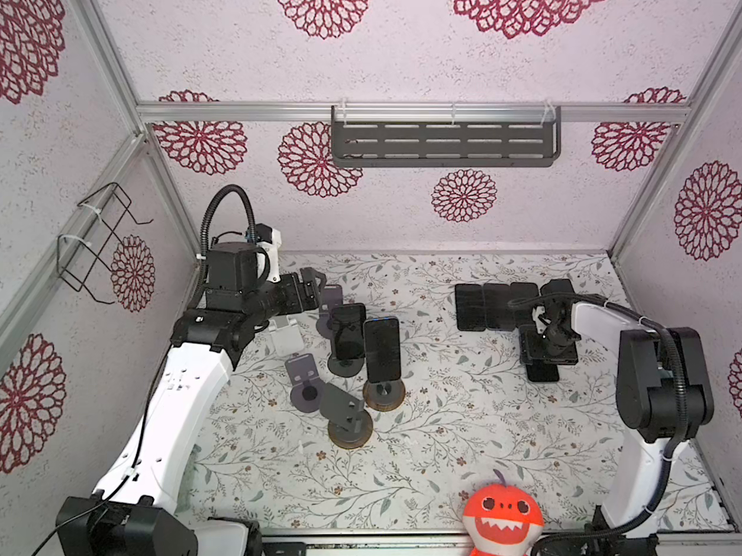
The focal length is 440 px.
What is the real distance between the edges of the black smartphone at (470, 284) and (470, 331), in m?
0.142
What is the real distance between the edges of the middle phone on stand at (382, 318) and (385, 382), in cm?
14.3
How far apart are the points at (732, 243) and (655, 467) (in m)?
0.554
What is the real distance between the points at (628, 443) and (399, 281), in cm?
70.0
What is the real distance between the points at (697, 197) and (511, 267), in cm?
44.1
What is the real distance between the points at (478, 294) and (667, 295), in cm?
45.9
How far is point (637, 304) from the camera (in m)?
1.192
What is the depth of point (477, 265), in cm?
122.4
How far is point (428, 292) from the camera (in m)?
1.155
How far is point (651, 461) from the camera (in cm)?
58.1
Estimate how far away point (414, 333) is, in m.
1.069
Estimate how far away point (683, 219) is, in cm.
102.0
